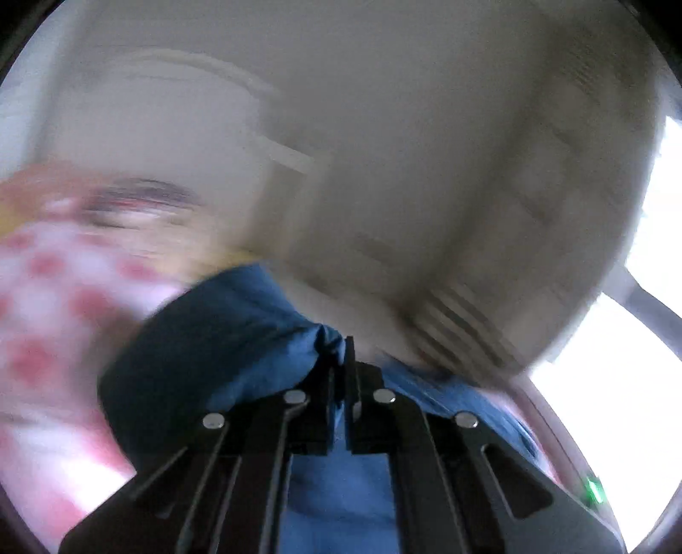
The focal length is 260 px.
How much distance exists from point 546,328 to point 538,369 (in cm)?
12.1

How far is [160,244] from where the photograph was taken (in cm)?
61.0

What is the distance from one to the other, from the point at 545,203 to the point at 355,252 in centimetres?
82.1

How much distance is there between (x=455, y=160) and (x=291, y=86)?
2.404ft

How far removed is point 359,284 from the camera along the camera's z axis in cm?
116.6

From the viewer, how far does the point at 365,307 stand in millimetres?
1061

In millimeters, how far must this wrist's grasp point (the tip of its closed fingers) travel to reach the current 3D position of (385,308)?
1042

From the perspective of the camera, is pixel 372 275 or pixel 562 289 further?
pixel 372 275

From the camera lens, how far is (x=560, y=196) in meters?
0.69

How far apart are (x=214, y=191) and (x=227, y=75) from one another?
491 millimetres

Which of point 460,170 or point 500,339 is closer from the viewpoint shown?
point 500,339

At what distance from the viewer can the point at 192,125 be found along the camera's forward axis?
78.1cm

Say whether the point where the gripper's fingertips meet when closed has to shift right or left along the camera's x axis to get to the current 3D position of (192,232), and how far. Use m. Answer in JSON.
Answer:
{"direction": "left", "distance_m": 0.493}

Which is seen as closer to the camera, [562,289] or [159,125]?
[562,289]

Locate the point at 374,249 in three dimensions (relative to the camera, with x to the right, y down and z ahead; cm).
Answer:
(14.0, -13.4, 111.1)

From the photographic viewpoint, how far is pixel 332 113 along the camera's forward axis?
2.808 feet

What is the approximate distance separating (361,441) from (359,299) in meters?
1.04

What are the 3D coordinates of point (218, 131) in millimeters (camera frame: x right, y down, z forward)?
(-472, -576, 815)

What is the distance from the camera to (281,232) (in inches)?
40.22

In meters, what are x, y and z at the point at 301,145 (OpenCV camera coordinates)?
(-0.151, -0.515, 0.894)

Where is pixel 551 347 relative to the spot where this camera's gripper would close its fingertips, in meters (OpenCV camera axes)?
(0.568, 0.146, 0.397)

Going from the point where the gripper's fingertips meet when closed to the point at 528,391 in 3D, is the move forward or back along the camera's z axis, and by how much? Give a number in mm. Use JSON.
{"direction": "forward", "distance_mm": 437}

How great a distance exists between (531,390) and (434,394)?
0.41 metres

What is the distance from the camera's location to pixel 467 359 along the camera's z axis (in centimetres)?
85.6

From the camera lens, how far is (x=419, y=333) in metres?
1.01
